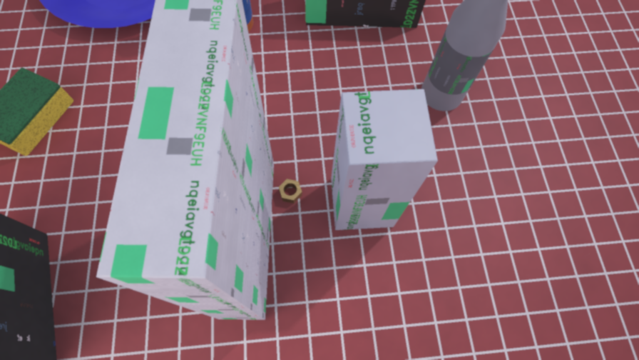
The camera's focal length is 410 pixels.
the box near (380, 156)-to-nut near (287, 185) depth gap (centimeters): 18.8
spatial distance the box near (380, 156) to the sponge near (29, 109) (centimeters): 46.0
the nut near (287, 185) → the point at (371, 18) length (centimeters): 29.1
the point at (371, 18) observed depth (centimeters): 61.5
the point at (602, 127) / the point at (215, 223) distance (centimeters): 57.9
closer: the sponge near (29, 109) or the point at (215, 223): point at (215, 223)
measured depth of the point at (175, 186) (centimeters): 21.7
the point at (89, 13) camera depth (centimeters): 61.6
